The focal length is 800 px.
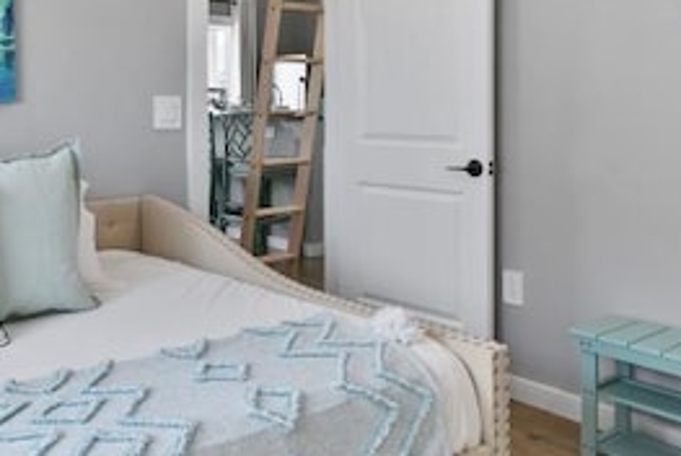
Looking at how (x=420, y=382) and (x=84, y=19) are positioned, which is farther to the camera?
(x=84, y=19)

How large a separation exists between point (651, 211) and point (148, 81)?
1.76 metres

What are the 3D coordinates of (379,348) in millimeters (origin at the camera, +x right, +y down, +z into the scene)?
(69, 236, 1701)

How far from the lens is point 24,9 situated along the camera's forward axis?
244 centimetres

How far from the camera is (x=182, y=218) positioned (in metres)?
2.67

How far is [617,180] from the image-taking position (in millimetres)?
2882

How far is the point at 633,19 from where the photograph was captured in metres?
2.77

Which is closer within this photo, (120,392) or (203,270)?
(120,392)

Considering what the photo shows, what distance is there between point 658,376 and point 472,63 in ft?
3.98

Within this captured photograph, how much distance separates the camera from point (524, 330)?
322cm

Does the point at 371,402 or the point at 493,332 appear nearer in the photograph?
the point at 371,402

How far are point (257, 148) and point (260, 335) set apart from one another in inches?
95.9

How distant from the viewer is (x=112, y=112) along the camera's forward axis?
273 cm

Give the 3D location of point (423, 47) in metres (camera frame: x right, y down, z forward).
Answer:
(0.32, -0.72, 3.17)

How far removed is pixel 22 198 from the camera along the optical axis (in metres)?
1.88

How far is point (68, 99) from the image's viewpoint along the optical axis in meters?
2.60

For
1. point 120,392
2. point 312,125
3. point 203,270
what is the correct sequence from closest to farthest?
1. point 120,392
2. point 203,270
3. point 312,125

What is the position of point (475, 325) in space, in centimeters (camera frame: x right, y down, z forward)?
(48, 34, 317)

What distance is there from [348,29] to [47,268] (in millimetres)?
1965

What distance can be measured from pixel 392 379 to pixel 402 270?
5.83 feet

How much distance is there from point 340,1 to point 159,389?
241 centimetres

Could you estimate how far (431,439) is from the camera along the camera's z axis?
1.64 meters

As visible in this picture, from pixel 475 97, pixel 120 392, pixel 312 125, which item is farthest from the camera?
pixel 312 125
